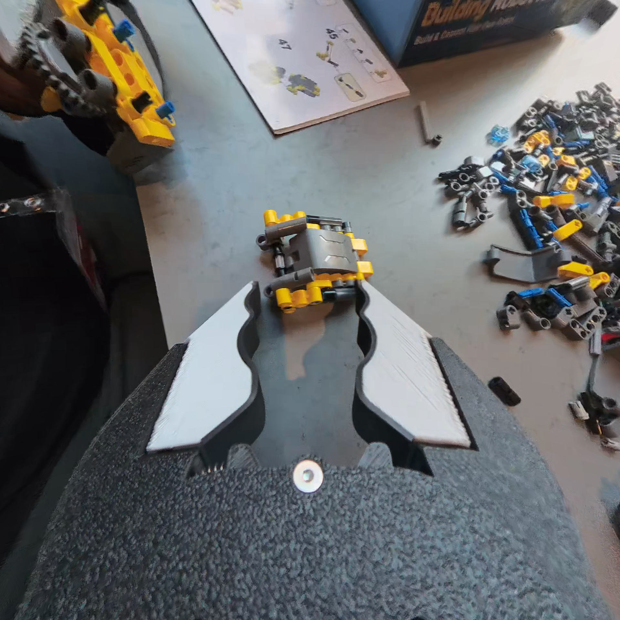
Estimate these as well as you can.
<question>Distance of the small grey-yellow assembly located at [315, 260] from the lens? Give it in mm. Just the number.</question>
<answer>138</answer>
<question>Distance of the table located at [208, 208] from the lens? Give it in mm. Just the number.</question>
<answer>168</answer>
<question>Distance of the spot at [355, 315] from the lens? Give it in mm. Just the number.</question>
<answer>162</answer>
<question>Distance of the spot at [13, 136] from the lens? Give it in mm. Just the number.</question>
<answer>240</answer>
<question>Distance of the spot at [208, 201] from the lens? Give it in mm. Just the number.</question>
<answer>170</answer>
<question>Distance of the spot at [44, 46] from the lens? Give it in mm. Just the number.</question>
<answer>98</answer>
